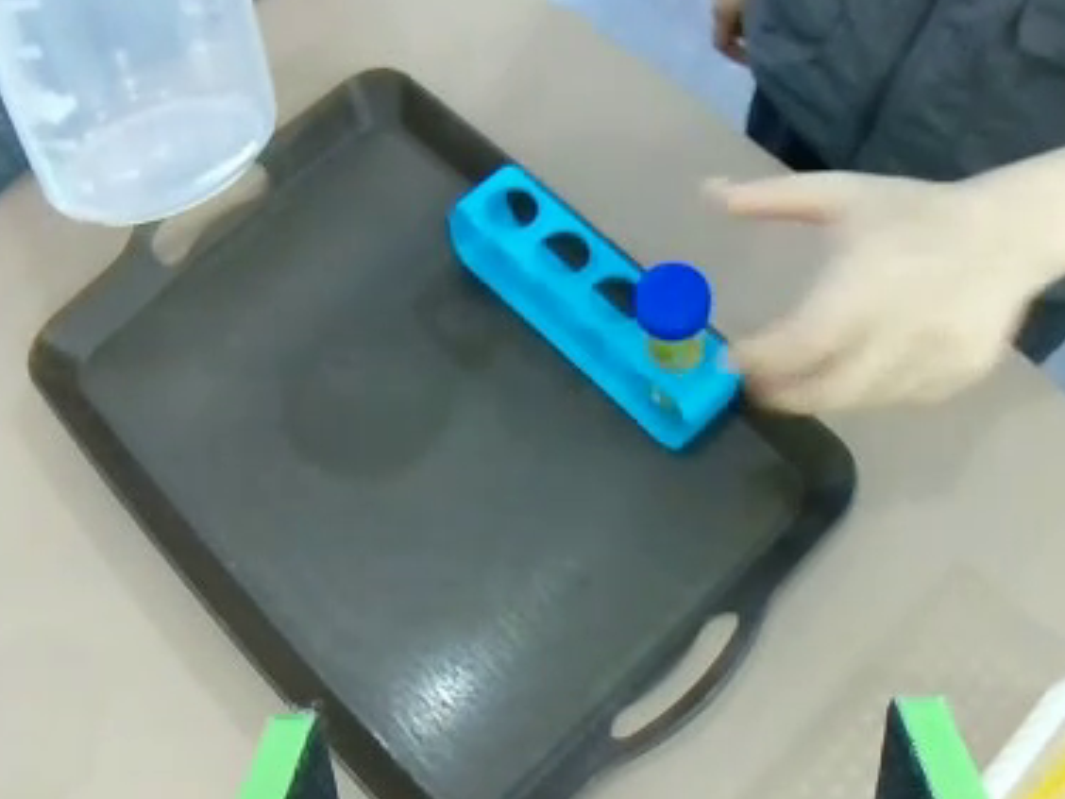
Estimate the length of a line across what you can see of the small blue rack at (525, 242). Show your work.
Real span ≈ 17.3 cm
Edges: (470, 192), (716, 414)
Span in pixels = √((716 - 470)² + (414 - 192)²) = 331 px
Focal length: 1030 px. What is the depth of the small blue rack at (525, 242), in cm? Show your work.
Depth = focal length · real span / span in pixels = 1030 · 17.3 / 331 = 53.8 cm
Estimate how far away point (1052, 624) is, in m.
0.505
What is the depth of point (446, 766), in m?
0.477
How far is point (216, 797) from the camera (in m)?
0.473
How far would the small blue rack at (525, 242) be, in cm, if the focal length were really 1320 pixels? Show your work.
Depth = focal length · real span / span in pixels = 1320 · 17.3 / 331 = 69.0 cm
